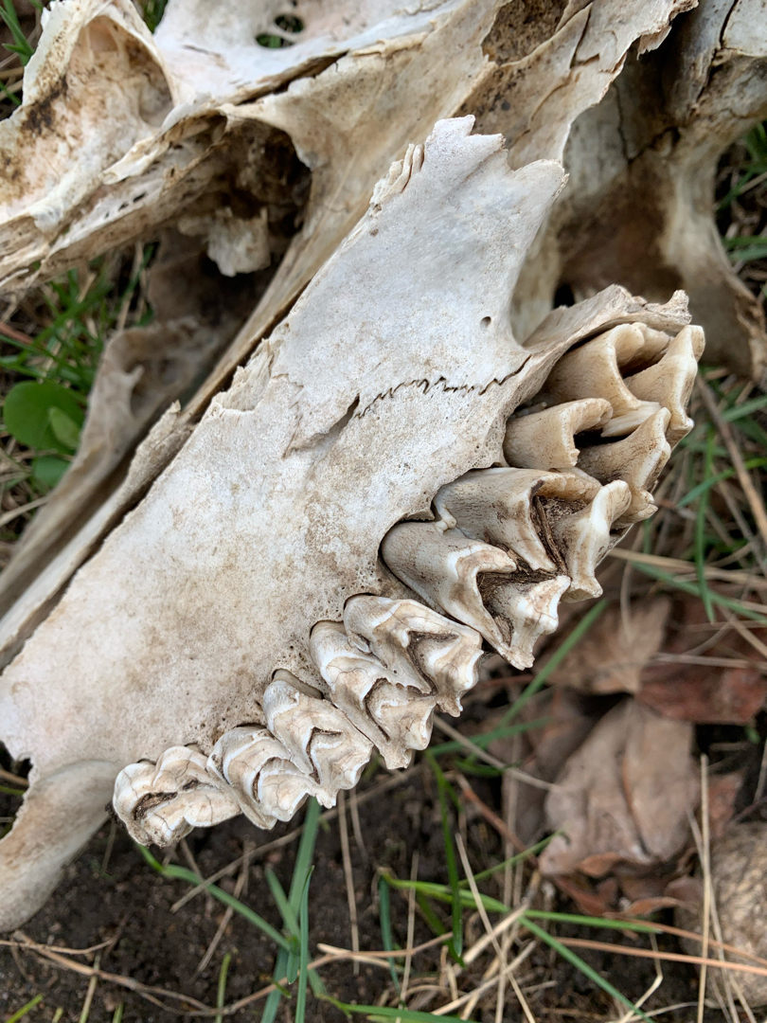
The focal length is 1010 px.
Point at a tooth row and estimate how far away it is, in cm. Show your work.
Pixel: (454, 578)
Opposite edges: (160, 844), (700, 353)
Size in pixels = sqrt((700 - 160)^2 + (844 - 353)^2) = 730 px
Real size ≈ 8.6 cm
Distance = focal length * real size / size in pixels = 1010 * 8.6 / 730 = 11.9 cm
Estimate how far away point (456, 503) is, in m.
0.124
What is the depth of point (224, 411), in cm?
13.0
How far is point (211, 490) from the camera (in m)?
0.130
